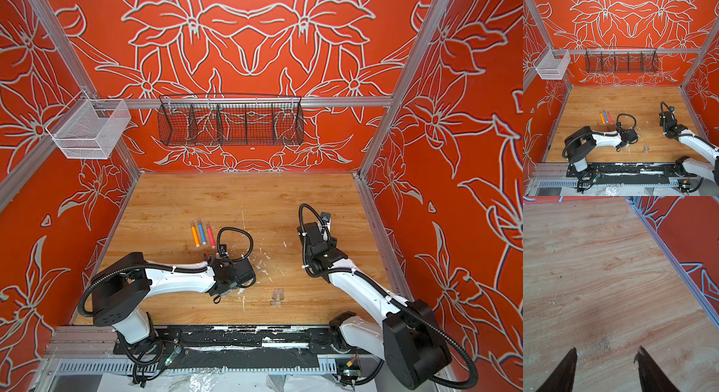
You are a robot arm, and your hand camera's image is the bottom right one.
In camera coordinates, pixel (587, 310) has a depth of 21.3 cm.
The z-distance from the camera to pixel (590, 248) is 28.1 cm.
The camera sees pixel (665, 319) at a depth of 24.4 cm.
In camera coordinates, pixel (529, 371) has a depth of 15.6 cm.
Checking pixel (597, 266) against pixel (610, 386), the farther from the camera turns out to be pixel (597, 266).
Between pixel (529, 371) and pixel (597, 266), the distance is 22.1 cm.
